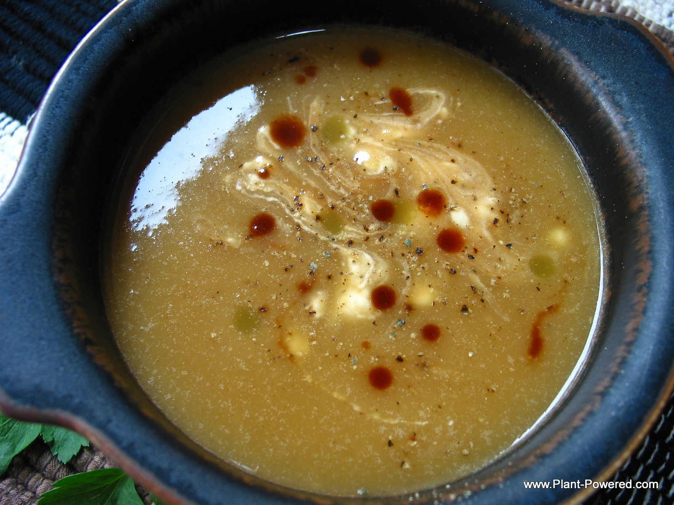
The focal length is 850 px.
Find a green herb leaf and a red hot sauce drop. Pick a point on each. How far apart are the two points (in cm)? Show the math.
Green herb leaf: pixel (63, 442), depth ~ 21.7 cm
Red hot sauce drop: pixel (536, 332), depth ~ 21.3 cm
Gap across the image ~ 12.3 cm
Depth gap = 21.7 - 21.3 = 0.4 cm
Total distance = sqrt(gap across the image**2 + depth gap**2) = sqrt(12.3**2 + 0.4**2) = 12.3 cm
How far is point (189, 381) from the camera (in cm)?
20.6
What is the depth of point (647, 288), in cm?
19.6
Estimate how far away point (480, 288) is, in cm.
21.6
